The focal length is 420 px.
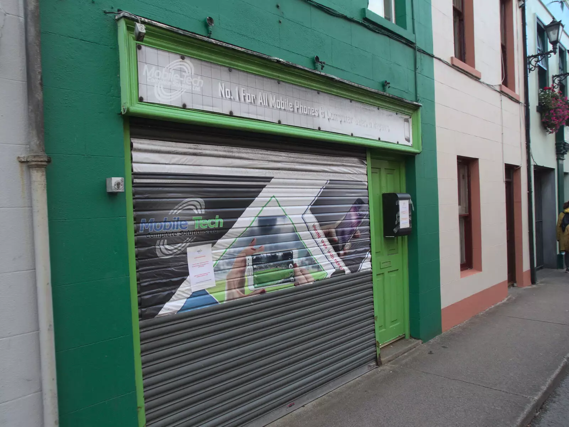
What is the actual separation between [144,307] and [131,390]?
570mm

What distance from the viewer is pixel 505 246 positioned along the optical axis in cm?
870

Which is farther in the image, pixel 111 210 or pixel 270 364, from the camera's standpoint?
pixel 270 364

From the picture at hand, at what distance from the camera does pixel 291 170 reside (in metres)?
4.32

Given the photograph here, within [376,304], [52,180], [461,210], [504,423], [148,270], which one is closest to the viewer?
[52,180]

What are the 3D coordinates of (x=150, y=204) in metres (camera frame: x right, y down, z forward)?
(-1.01, -0.07, 3.14)

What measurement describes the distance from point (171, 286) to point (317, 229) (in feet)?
6.13

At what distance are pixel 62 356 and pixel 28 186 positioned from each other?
1.06 m

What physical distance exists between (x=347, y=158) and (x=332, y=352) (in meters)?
2.25

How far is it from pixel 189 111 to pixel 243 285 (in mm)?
1600

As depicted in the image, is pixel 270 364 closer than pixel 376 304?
Yes

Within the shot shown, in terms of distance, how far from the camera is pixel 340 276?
190 inches

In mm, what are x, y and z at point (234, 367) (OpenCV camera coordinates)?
(-436, 1356, 3678)

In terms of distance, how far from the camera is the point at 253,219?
12.8 feet

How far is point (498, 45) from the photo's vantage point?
28.3 ft

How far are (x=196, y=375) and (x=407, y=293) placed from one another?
3.65 meters

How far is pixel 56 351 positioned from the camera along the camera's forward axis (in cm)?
258

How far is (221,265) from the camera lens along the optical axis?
3.64 metres

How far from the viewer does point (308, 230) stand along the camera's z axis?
4.49 meters

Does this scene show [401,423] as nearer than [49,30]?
No

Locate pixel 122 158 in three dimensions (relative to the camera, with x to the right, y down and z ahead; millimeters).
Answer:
(-1142, -391, 2955)

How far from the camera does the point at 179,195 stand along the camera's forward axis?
332 cm

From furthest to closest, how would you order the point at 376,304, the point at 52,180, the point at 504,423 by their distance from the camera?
the point at 376,304 > the point at 504,423 > the point at 52,180
